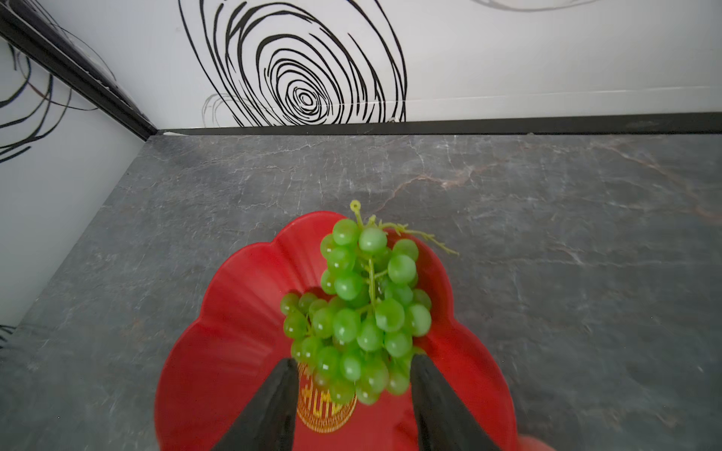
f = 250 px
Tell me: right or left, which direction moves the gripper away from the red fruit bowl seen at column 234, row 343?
right
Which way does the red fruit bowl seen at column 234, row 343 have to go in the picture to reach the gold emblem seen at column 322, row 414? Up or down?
down
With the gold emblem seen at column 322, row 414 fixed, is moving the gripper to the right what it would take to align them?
no
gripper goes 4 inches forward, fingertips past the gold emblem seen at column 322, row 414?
yes
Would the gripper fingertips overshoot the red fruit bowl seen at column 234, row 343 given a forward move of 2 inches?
no
